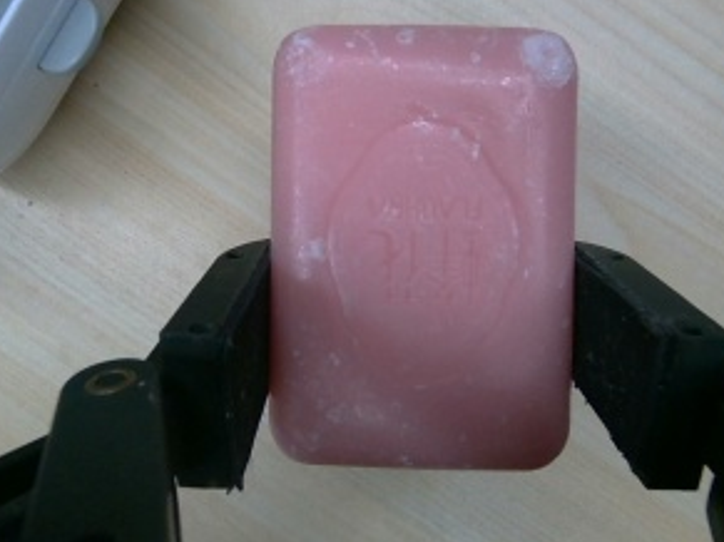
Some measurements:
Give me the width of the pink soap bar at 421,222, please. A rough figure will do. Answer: Something like 2 in.
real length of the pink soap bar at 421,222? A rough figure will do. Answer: I'd say 3 in.
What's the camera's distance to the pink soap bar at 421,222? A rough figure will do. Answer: Somewhere near 3 in.
